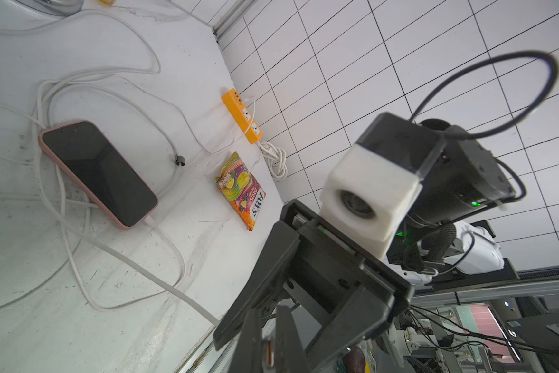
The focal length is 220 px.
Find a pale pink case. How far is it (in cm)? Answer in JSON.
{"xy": [98, 172], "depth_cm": 29.6}
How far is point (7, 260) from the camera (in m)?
0.217
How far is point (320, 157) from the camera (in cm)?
69.8
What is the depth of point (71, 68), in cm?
32.6
